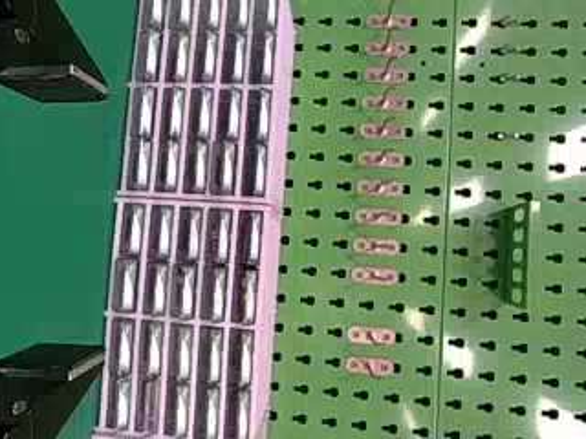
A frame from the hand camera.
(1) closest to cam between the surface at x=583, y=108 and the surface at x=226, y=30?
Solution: the surface at x=226, y=30
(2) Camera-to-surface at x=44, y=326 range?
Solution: 428mm
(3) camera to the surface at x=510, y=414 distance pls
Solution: 625mm
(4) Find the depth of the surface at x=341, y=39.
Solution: 707mm
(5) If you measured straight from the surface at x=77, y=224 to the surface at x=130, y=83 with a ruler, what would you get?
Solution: 226mm
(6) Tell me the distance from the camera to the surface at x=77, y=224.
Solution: 475mm
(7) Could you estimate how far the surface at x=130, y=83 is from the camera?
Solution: 570mm
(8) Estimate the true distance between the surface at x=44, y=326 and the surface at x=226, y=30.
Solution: 449mm
